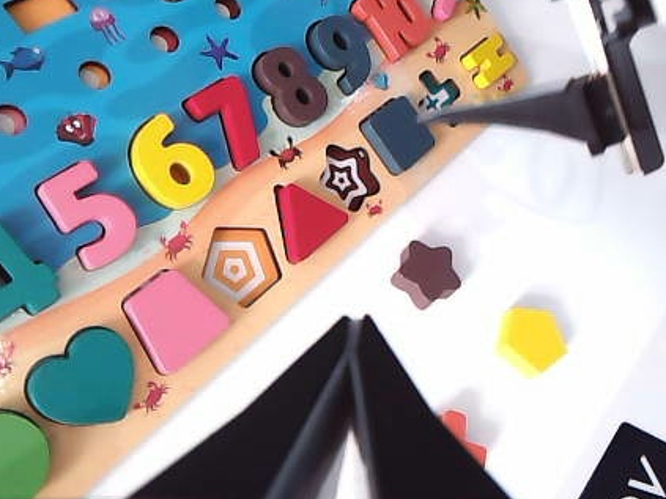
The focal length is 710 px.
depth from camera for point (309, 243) ~35.4 cm
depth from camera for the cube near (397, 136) ~39.8 cm
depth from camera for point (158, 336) ~30.7 cm
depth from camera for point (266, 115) ~36.6 cm
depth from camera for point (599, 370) ~40.0 cm
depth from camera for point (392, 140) ~39.6 cm
